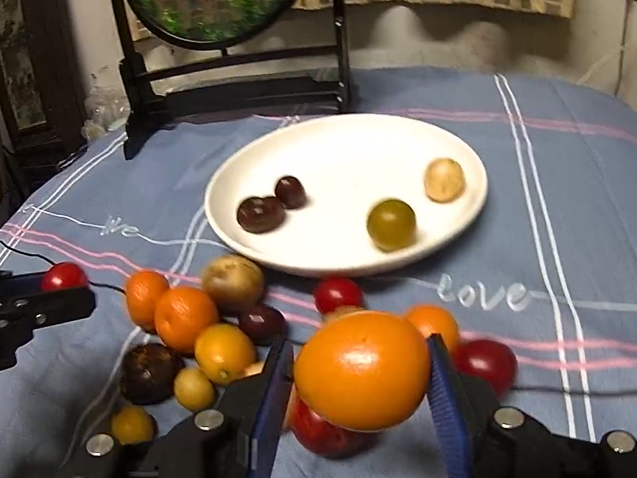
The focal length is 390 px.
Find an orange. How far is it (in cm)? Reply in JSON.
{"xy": [364, 377], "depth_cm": 9.4}
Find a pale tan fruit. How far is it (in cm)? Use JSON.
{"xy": [444, 179], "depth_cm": 32.5}
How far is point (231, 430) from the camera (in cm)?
7.4
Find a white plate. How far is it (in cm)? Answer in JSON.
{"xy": [467, 215], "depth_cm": 28.1}
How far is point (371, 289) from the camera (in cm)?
27.9
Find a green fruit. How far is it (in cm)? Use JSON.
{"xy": [390, 223], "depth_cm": 27.9}
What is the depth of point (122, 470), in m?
0.058
